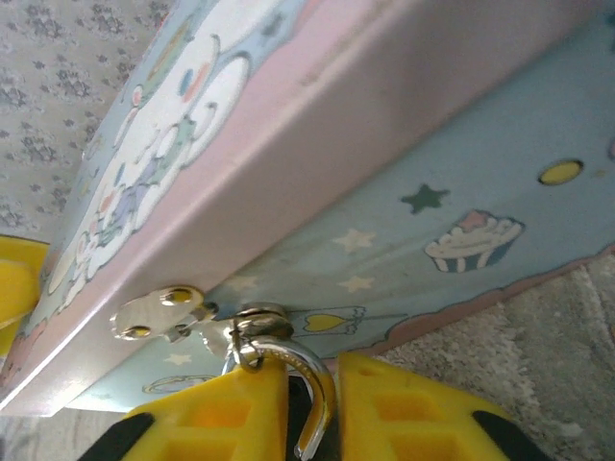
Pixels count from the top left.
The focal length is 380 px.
Prompt: Tell me how far into the scene the padlock at (319, 379) sits, measured from the camera.
a. 2.2 cm
b. 1.1 cm
c. 8.0 cm
d. 4.2 cm
Response: c

Prompt: What is the depth value of the spot at pixel (588, 365)?
a. 7.2 cm
b. 11.4 cm
Response: a

Prompt: Between the pale blue tin at (452, 183) and the padlock at (319, 379), what's the distance?
a. 2.0 cm
b. 5.0 cm
c. 3.2 cm
Response: b

Prompt: How far from the camera would you say the pale blue tin at (452, 183) is?
a. 5.7 cm
b. 12.3 cm
Response: a

Prompt: Depth of the spot at pixel (416, 270) from the viewer?
a. 7.3 cm
b. 4.1 cm
Response: a

Prompt: how far apart the spot at pixel (588, 365) and the spot at pixel (536, 250)
Use cm.
Response: 2.4 cm

Prompt: Estimate how far from the lens the spot at pixel (123, 295) is.
a. 14.7 cm
b. 6.8 cm
Response: b

Prompt: Tell me how far into the scene the spot at pixel (341, 390) sits, measured from the camera.
a. 7.6 cm
b. 5.1 cm
Response: a

